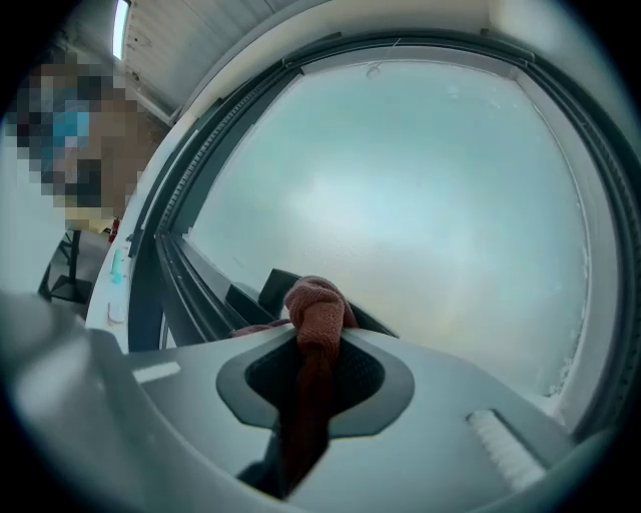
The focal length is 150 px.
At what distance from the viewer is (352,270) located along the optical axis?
149 millimetres

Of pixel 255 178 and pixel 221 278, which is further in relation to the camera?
pixel 255 178

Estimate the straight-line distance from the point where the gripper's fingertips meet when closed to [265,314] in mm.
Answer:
48

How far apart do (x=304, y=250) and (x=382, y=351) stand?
13.1 centimetres

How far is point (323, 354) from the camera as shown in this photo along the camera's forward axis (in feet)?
0.254

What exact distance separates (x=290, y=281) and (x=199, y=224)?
1.178 ft

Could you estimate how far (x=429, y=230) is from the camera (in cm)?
12.8

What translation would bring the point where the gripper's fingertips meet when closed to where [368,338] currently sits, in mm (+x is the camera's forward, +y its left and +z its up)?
(-27, -35, 2)

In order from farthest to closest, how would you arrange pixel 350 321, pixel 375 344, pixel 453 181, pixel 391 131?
pixel 391 131 > pixel 453 181 > pixel 350 321 > pixel 375 344

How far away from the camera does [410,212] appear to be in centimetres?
14.0

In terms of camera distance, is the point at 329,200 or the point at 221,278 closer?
the point at 329,200

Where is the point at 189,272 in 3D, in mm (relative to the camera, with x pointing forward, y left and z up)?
(174, 186, -29)

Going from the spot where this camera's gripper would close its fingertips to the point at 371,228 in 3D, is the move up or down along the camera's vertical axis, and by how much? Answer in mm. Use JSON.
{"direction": "up", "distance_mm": 76}

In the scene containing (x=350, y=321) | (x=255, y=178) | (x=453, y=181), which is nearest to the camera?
(x=350, y=321)

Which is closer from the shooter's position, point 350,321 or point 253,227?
point 350,321

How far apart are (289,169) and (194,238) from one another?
303mm

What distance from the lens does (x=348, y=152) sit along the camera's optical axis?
193 mm

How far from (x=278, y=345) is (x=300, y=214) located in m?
0.156

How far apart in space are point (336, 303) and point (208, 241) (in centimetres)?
31.6

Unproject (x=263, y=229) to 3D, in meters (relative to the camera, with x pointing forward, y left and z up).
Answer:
(0.214, 0.084, 0.032)

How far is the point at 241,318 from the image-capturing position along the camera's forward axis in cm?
13.4

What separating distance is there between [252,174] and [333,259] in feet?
0.836

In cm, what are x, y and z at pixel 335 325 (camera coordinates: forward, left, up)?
(8.1, -0.8, -4.2)

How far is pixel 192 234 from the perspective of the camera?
333 mm

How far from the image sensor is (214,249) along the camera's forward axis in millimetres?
260

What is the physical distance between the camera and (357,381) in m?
0.069

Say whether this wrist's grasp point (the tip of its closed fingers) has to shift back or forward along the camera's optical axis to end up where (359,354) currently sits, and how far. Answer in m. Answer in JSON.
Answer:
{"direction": "back", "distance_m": 0.036}
